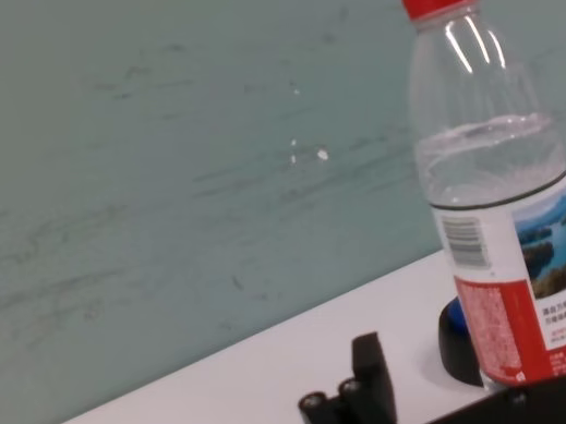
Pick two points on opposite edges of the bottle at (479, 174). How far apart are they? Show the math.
Real size ≈ 6.3 cm
Edge pixels: (424, 191), (562, 150)
Size in the image = √((562 - 424)² + (191 - 150)²) = 144 px
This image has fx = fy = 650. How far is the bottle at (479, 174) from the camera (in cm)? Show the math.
Distance = focal length · real size / size in the image = 650 · 6.3 / 144 = 28.4 cm
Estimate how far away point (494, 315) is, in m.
0.295
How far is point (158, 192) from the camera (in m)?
0.517
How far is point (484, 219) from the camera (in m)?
0.282
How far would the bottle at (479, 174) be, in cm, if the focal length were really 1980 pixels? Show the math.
Distance = focal length · real size / size in the image = 1980 · 6.3 / 144 = 86.6 cm
